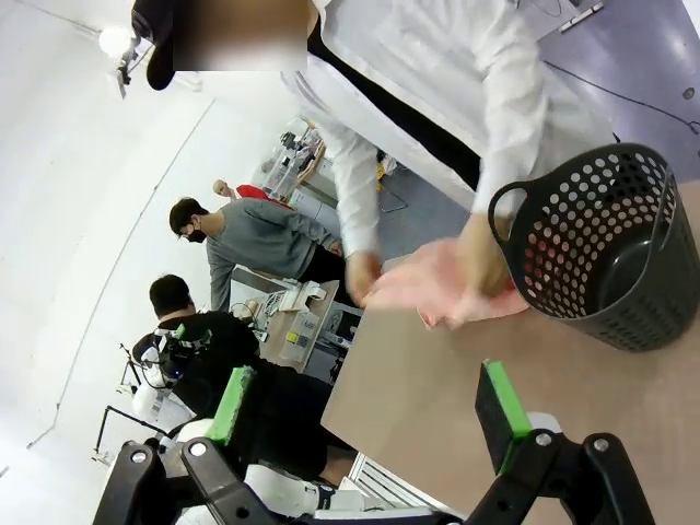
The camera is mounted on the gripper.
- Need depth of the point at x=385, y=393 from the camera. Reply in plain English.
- The point at x=385, y=393 is at a depth of 97.4 cm.
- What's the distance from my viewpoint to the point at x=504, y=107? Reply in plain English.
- The distance from the camera to the point at x=504, y=107 is 51.4 cm.
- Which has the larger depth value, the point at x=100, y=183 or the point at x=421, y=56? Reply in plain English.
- Of the point at x=100, y=183 and the point at x=421, y=56, the more distant from the viewpoint is the point at x=100, y=183.
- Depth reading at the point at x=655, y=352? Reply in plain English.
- The distance between the lens and the point at x=655, y=352 is 42.2 cm.
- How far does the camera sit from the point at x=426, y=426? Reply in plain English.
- The distance from the camera to the point at x=426, y=426 is 78.1 cm.
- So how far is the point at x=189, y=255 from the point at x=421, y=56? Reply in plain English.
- From the point at x=189, y=255 to the point at x=421, y=56 it is 440.9 cm.
